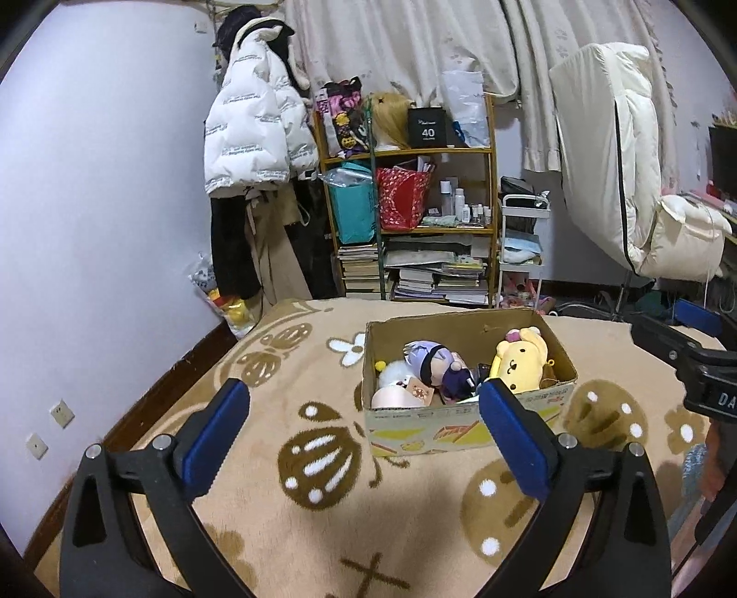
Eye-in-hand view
(1) Check whether the camera can see a beige patterned blanket.
Solution: yes
(2) Where in the image do you see the white plush, and how far from the camera (in centimetres)?
Solution: x=392, y=370, 37.0 cm
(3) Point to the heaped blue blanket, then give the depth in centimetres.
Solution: I don't see a heaped blue blanket.
(4) is there a yellow dog plush here
Solution: yes
(5) Give me the depth of the white puffer jacket. In centimetres, please. Answer in a sentence.
Solution: The white puffer jacket is at a depth of 75.6 cm.
